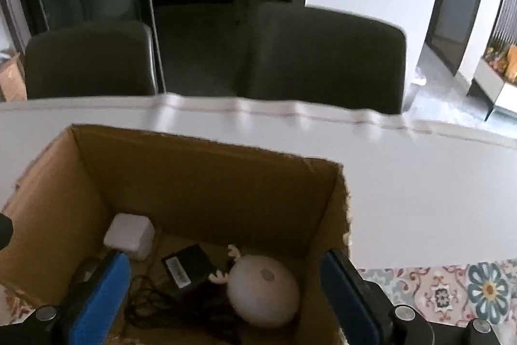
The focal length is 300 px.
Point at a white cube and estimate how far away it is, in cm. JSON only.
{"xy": [130, 234], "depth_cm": 29.3}
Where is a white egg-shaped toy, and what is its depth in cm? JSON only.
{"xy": [265, 291], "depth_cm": 23.7}
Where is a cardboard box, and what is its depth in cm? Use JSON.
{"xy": [201, 180], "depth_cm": 24.3}
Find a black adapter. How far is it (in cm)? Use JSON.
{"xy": [185, 266], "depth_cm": 27.2}
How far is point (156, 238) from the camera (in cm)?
31.9
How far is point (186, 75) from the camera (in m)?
1.93
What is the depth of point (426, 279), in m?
0.28
